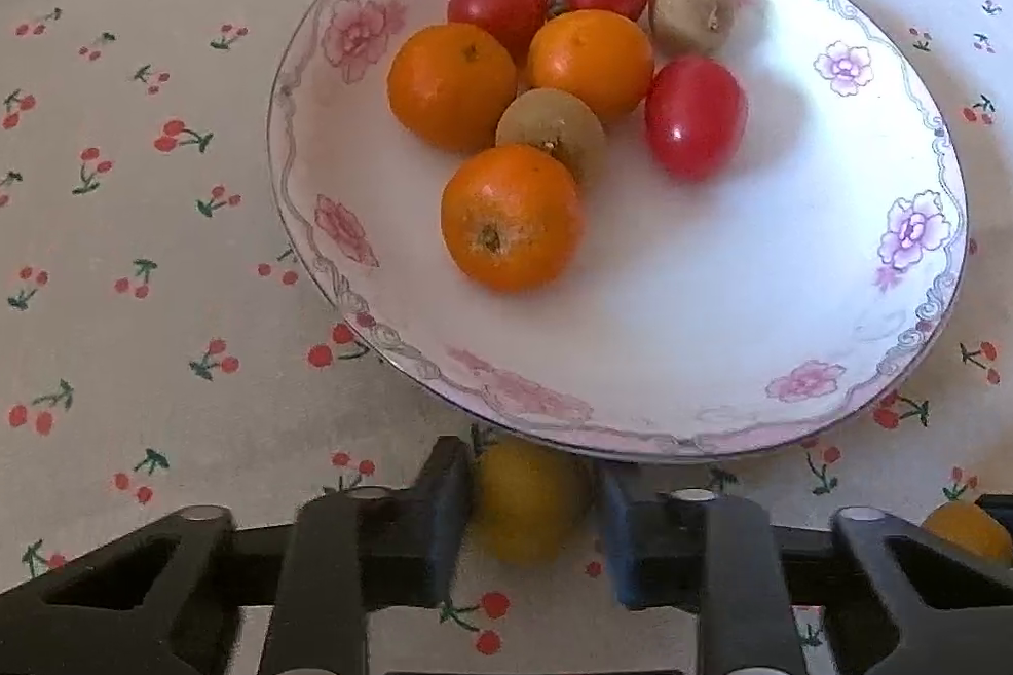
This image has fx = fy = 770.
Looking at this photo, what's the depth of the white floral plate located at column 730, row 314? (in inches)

~7.6 in.

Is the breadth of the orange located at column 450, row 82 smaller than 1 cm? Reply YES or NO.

NO.

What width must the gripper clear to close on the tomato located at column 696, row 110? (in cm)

~2.8 cm.

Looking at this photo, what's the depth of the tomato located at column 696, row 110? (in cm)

~19.7 cm.

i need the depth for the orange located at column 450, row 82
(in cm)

~18.6 cm.

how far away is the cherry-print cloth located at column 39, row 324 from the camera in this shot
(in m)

~0.172 m.

